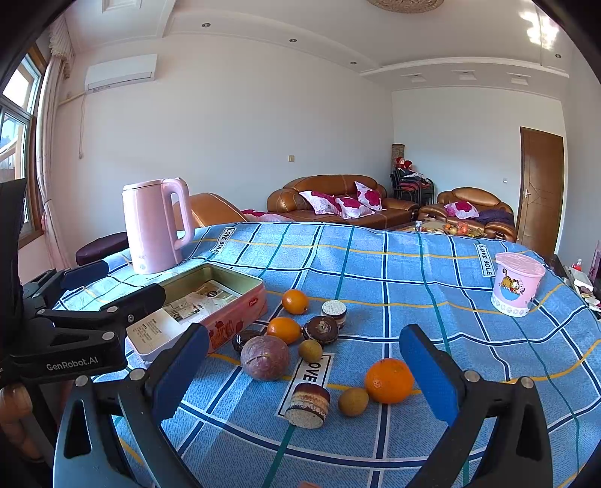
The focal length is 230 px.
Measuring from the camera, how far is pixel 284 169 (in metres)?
2.77

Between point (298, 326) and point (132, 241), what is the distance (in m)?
0.46

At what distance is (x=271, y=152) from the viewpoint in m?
2.60

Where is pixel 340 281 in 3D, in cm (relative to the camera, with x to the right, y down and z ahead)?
(6.5, 4.1, 40.0)

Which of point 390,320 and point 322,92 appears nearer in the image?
point 390,320

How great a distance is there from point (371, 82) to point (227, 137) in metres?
3.04

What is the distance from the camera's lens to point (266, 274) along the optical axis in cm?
44.2

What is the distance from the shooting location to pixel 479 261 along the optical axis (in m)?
0.38

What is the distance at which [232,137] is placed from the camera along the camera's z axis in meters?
2.25

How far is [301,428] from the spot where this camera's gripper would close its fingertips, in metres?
0.11

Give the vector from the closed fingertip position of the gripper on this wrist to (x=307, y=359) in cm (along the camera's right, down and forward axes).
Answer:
(0.4, 7.3, 10.4)

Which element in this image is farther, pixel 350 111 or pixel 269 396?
pixel 350 111

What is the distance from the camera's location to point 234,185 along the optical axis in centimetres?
244.5

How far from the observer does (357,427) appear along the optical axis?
15.6 centimetres

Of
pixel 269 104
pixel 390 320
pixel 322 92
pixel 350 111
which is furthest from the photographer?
pixel 350 111

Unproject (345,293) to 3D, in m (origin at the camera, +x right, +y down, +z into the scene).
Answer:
(0.068, 0.056, 0.364)

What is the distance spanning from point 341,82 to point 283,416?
13.326 feet

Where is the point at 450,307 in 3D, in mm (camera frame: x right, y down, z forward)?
(218, 72, 286)

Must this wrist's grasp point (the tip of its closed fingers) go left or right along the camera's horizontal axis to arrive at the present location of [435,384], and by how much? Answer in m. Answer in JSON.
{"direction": "right", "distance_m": 0.050}

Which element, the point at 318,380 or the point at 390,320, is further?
the point at 390,320

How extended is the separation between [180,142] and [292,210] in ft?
4.78

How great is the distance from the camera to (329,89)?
2.81 metres

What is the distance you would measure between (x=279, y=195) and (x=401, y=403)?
2.61m

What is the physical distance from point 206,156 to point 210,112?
530mm

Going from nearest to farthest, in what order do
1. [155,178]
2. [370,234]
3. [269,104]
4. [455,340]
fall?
[455,340]
[370,234]
[155,178]
[269,104]

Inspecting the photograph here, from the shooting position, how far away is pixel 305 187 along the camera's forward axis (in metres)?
2.72

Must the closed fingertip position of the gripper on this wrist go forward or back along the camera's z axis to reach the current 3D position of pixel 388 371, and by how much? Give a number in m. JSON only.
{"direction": "forward", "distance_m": 0.052}
